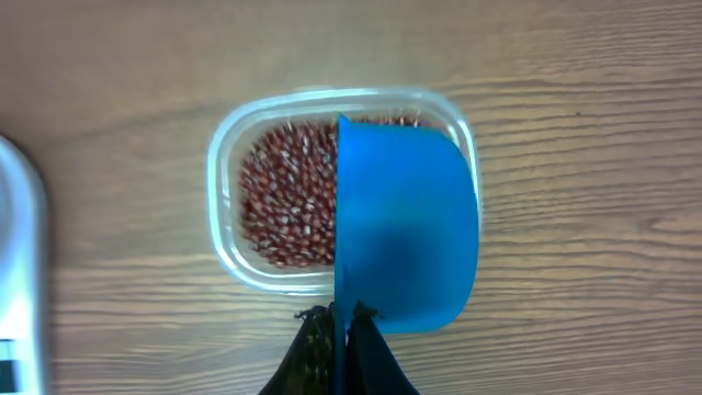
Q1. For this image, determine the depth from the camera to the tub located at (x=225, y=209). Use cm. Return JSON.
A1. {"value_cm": 20.8}

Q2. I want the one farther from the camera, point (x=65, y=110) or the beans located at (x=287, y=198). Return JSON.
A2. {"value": "point (x=65, y=110)"}

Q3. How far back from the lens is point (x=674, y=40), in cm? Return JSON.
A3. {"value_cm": 29.1}

